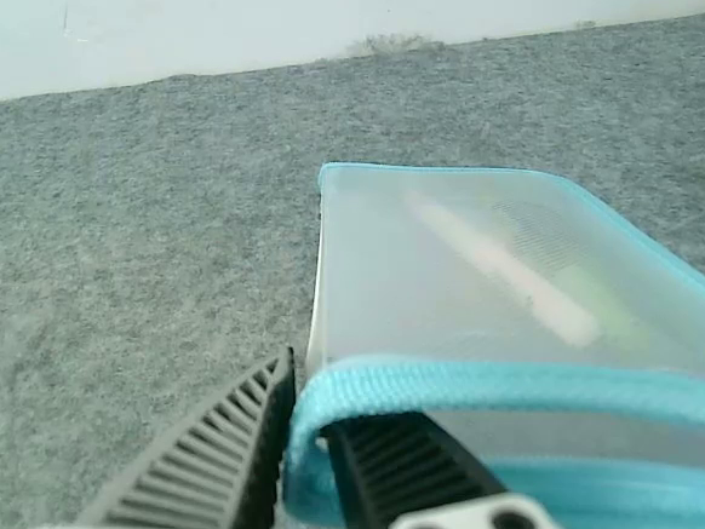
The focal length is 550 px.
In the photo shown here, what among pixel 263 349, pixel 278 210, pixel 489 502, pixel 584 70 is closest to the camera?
pixel 489 502

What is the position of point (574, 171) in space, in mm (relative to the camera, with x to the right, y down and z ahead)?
(117, -49, 288)

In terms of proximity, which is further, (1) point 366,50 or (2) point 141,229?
(1) point 366,50

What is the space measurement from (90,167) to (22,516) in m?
0.20

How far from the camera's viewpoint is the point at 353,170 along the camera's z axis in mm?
298

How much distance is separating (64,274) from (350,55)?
24.3 centimetres

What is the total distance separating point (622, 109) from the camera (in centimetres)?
31.6

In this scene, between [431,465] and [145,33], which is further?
[145,33]

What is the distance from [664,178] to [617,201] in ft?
0.10

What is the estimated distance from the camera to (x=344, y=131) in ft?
1.07

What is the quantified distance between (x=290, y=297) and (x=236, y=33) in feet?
0.77

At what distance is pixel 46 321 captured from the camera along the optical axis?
0.25 m

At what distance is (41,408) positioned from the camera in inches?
8.59

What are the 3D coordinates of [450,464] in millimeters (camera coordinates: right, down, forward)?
(16, 32, 87)

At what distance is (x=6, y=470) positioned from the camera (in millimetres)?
202

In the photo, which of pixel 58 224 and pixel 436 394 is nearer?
pixel 436 394

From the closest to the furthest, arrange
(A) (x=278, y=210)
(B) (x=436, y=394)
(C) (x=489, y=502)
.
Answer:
1. (C) (x=489, y=502)
2. (B) (x=436, y=394)
3. (A) (x=278, y=210)

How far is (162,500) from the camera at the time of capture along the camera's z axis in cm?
7.9

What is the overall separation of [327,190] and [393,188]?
0.04 metres

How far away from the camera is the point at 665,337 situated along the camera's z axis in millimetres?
194

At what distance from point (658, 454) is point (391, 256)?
0.396 feet

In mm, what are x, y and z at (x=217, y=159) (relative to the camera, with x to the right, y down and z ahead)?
(-77, -60, 314)

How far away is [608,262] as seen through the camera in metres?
0.22
